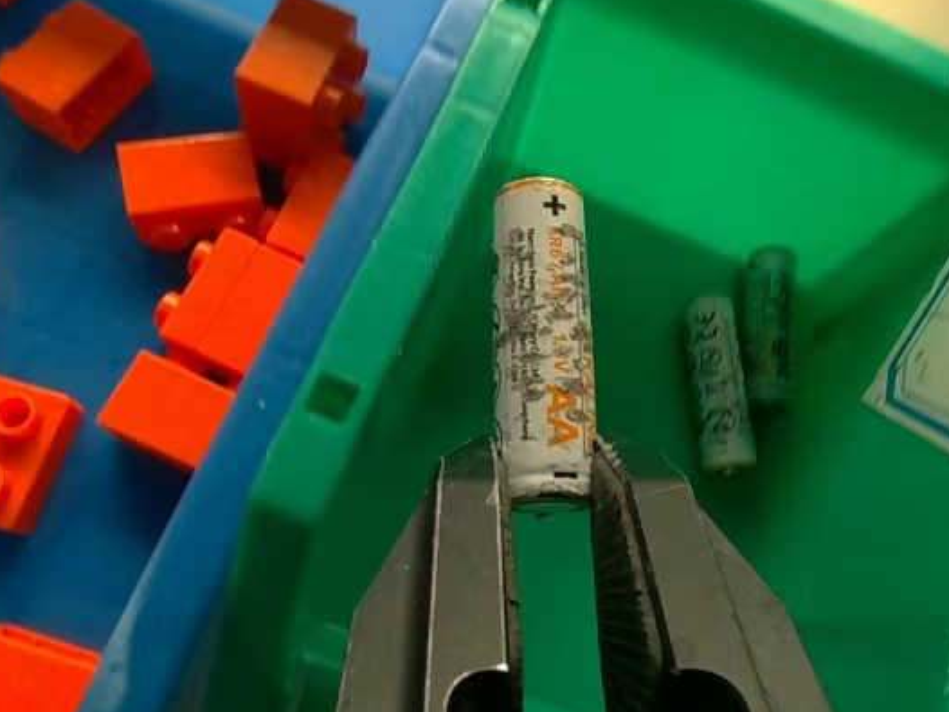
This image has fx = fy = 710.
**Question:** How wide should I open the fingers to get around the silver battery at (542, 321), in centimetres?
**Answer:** 1.4 centimetres

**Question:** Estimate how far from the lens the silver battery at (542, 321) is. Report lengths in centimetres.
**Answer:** 10.5 centimetres

